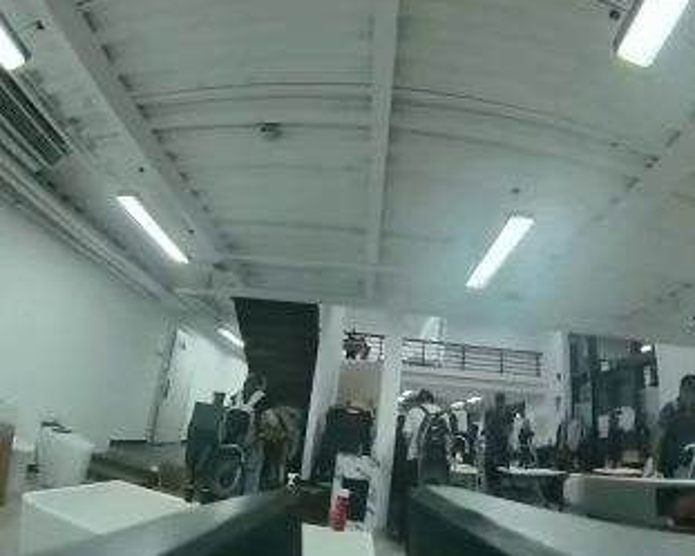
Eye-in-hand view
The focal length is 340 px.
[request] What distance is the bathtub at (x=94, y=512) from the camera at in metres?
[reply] About 1.03 m.
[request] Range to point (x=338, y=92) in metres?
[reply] About 1.94 m.
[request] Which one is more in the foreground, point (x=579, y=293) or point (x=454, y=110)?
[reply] Point (x=454, y=110).
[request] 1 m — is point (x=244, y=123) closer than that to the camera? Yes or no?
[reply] No.
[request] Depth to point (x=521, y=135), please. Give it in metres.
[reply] About 1.98 m.
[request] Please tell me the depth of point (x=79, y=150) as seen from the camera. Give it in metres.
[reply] About 2.25 m.
